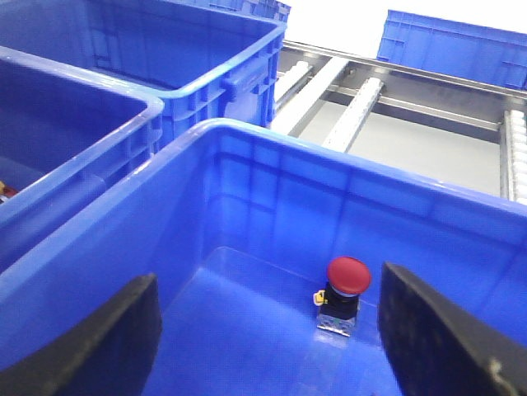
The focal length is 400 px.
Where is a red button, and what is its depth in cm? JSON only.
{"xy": [348, 274], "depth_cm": 34.5}
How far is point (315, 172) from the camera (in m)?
0.349
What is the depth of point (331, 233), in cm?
38.1
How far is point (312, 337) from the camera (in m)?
0.376
